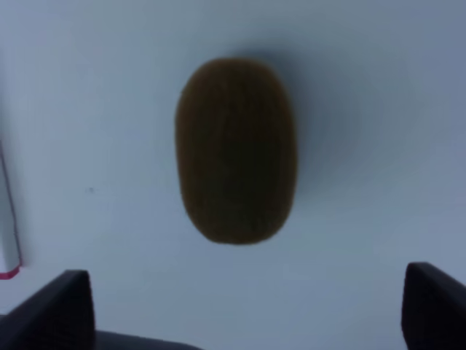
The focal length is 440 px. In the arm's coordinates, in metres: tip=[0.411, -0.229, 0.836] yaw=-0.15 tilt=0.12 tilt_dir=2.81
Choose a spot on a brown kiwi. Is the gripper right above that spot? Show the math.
Brown kiwi: at (237, 149)
Spot straight below the gripper: (261, 193)
Offset right in the picture: about -0.011 m
Offset up in the picture: about 0.018 m
Picture right, in the arm's axes = (cos(yaw), sin(yaw)) = (cos(-0.15), sin(-0.15)) = (0.989, -0.149)
Picture up, in the arm's axes = (-sin(yaw), cos(yaw)) = (0.149, 0.989)
Move = offset right * picture right + offset up * picture up = -0.011 * (0.989, -0.149) + 0.018 * (0.149, 0.989) = (-0.008, 0.019) m
Target = tip + move = (0.411, -0.229) + (-0.008, 0.019) = (0.403, -0.210) m
Distance to move = sqrt((-0.008)^2 + 0.019^2) = 0.021 m
Lined up (within 0.02 m)? 0.021 >= 0.02, so no
